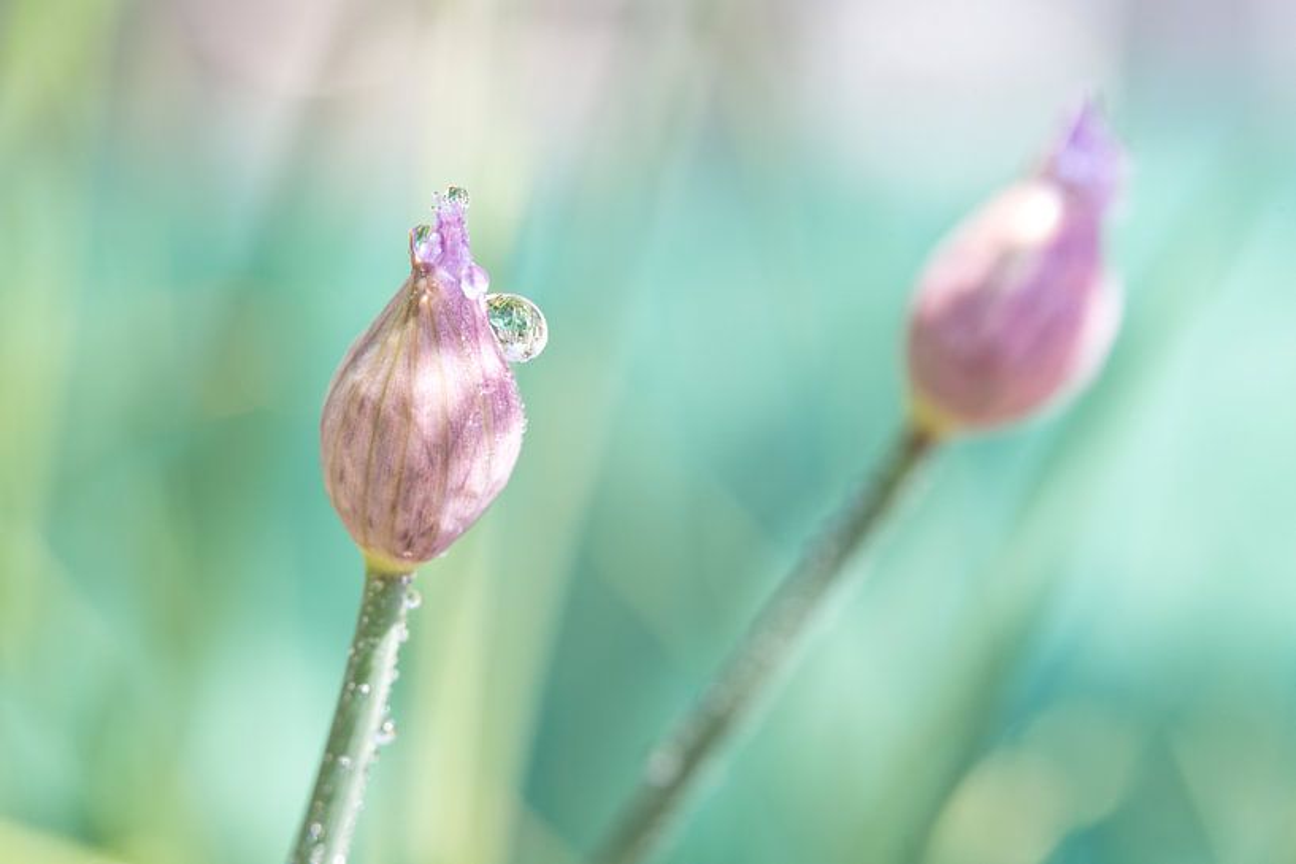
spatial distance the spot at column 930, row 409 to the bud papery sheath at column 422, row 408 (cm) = 5.6
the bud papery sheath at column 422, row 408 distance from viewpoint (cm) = 12.2
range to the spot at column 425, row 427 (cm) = 12.2
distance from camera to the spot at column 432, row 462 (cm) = 12.3
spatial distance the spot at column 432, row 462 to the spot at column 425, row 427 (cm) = 0.2
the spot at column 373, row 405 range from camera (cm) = 12.3
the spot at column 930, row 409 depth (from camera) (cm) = 16.9
